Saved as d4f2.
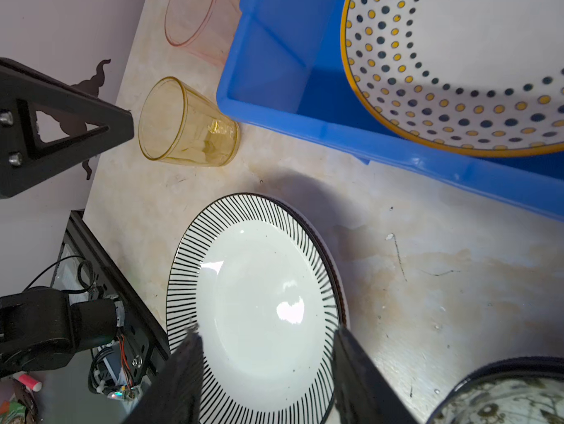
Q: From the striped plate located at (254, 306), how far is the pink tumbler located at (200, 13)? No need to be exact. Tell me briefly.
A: It comes to 28 centimetres.
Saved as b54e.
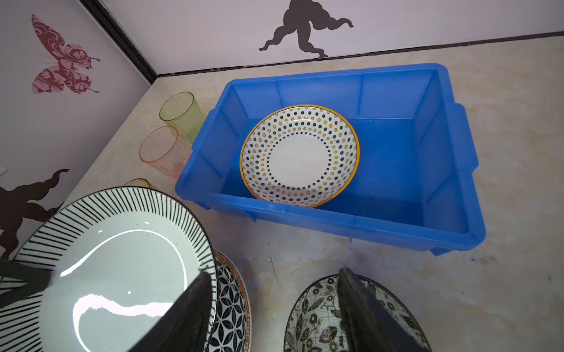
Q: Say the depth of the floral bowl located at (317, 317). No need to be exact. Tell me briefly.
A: Looks like 21 centimetres.
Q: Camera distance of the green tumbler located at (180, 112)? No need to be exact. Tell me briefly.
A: Approximately 44 centimetres.
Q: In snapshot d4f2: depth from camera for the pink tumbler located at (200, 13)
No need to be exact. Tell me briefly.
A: Its depth is about 25 centimetres.
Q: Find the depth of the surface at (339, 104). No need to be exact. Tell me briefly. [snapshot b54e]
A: Close to 37 centimetres.
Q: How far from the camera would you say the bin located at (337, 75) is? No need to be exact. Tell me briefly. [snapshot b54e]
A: The depth is 33 centimetres.
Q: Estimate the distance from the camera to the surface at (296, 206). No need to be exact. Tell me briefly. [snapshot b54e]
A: Roughly 23 centimetres from the viewpoint.
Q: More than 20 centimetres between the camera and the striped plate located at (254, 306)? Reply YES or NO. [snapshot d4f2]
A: YES.
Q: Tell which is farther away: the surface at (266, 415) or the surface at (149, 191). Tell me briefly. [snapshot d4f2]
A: Looks like the surface at (149, 191).
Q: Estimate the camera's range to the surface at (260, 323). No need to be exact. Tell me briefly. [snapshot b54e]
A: Approximately 27 centimetres.
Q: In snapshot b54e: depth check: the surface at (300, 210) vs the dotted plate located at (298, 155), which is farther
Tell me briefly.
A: The dotted plate located at (298, 155) lies farther out.
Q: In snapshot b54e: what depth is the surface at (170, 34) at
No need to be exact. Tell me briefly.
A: 62 centimetres or so.
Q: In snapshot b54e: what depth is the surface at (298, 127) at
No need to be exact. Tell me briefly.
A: I'd estimate 40 centimetres.
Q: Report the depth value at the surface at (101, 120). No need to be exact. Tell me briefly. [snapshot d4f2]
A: Depth: 17 centimetres.
